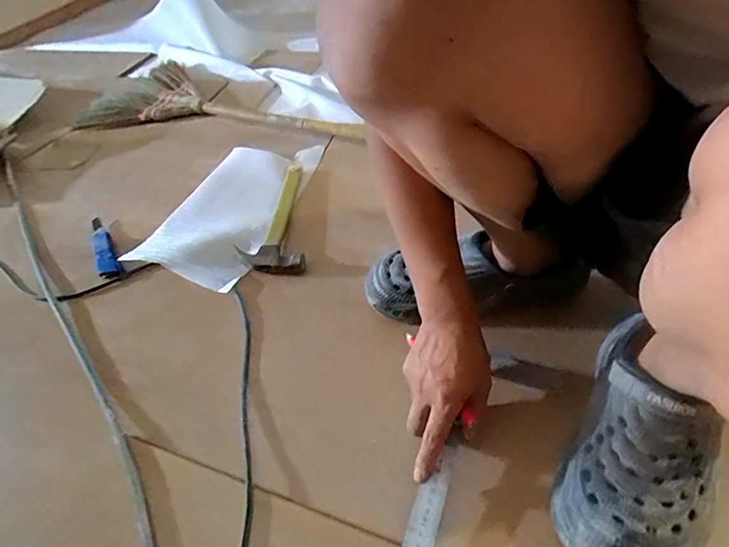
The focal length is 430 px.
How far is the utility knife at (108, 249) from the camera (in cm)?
75.3
